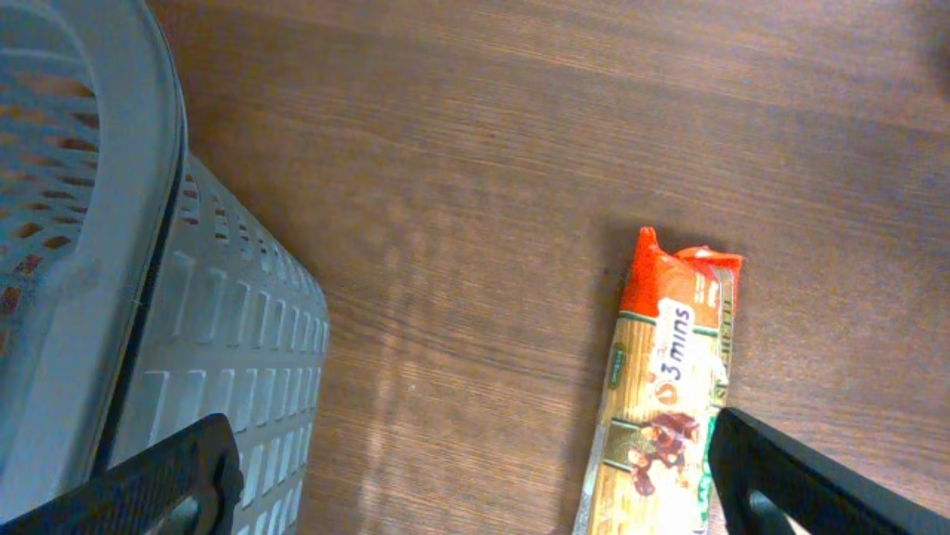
From the camera, how far is the grey perforated plastic basket located at (166, 327)?
A. 93 millimeters
B. 149 millimeters
B

The grey perforated plastic basket located at (166, 327), relative to the gripper: left side or right side?
A. left
B. right
A

